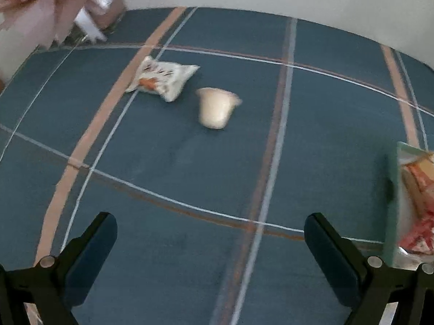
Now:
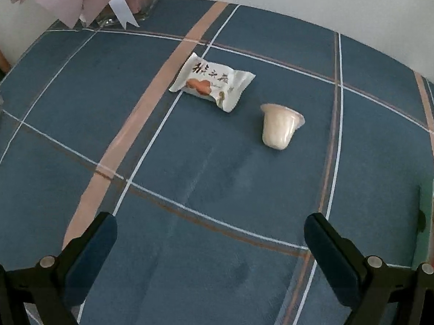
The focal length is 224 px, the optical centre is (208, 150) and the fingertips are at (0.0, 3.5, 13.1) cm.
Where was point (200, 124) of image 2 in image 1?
[150, 116]
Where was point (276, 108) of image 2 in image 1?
[208, 91]
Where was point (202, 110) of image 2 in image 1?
[153, 104]
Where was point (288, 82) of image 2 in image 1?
[233, 70]
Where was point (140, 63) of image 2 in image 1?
[105, 71]
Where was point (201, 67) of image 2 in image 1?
[151, 67]
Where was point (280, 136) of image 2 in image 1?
[214, 116]
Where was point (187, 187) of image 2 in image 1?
[137, 169]
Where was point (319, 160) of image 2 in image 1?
[262, 137]
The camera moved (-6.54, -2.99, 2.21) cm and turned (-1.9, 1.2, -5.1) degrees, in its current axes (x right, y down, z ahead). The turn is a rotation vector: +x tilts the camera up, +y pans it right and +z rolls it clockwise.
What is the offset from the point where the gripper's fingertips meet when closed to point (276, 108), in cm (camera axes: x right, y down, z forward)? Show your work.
Match in image 1: (208, 91)
Lens distortion: small
With the camera's turn undone = (208, 91) rotated by (1.9, -1.2, 5.1) degrees = (209, 83)
Shift in x = 209 - 276 = -67 px
Pixels from centre = 209 - 208 = 1 px
Depth = (focal length * move right - pixels from centre * move ahead) / shift = (224 * (-6.54) - 1 * 2.21) / (-67) = (-1464.96 - 2.21) / (-67) = -1467.17 / (-67) = 21.9 cm
Right of the camera: about 6.8 cm
Down from the camera: about -4.3 cm
From the fingertips = (right, down, depth) - fingertips = (6.8, -4.3, 21.9) - (0.0, 3.5, 13.1) = (6.8, -7.8, 8.8) cm
Between the fingers? no
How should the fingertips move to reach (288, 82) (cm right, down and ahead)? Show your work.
Match in image 1: (233, 70)
Lens distortion: too large to triangulate
Depth by eye: about 27.0 cm
Right of the camera: about 10.4 cm
Down from the camera: about -8.8 cm
From the fingertips = (right, down, depth) - fingertips = (10.4, -8.8, 27.0) - (0.0, 3.5, 13.1) = (10.4, -12.3, 13.9) cm
Between the fingers? no
